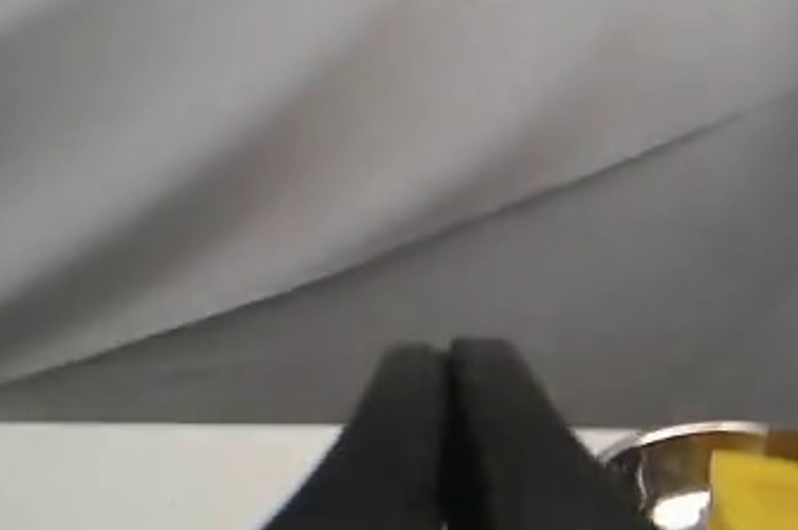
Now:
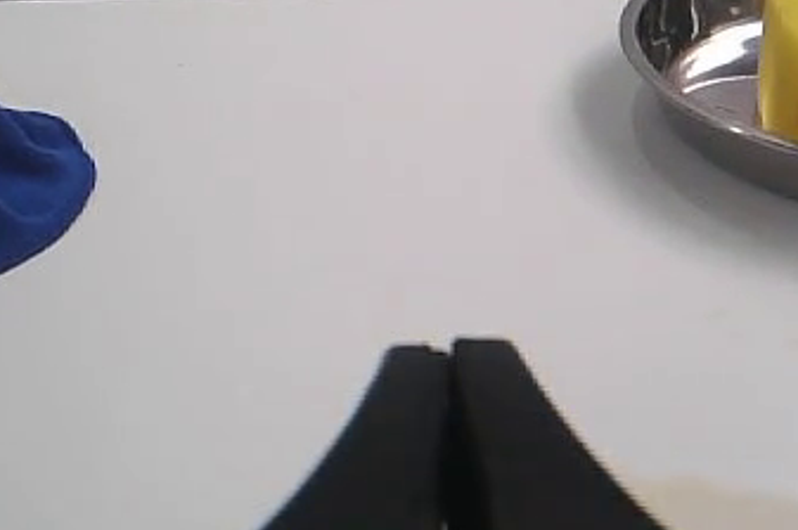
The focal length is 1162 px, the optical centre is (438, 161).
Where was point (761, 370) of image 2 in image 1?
out of view
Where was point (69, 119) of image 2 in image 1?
out of view
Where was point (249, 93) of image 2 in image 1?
out of view
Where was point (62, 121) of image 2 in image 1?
out of view
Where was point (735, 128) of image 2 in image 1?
out of view
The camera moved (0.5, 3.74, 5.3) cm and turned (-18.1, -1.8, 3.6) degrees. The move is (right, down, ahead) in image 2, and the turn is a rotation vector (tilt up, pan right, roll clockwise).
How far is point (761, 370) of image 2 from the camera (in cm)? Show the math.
In image 1: out of view, so can't triangulate
Depth by eye ~ 39.6 cm
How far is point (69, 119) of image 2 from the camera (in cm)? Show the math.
In image 1: out of view, so can't triangulate
Depth by eye ~ 56.0 cm
